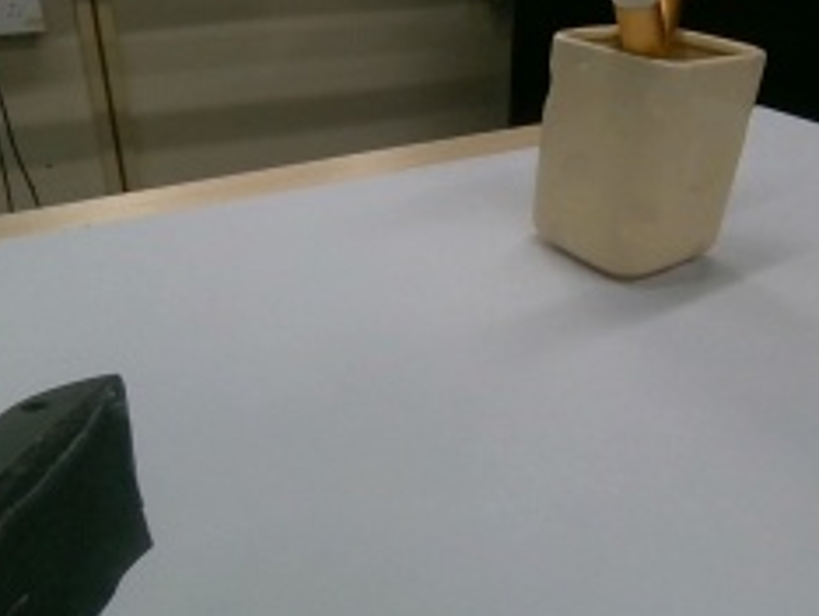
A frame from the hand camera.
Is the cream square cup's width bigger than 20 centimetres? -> no
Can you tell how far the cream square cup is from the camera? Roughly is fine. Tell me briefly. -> 34 centimetres or so.
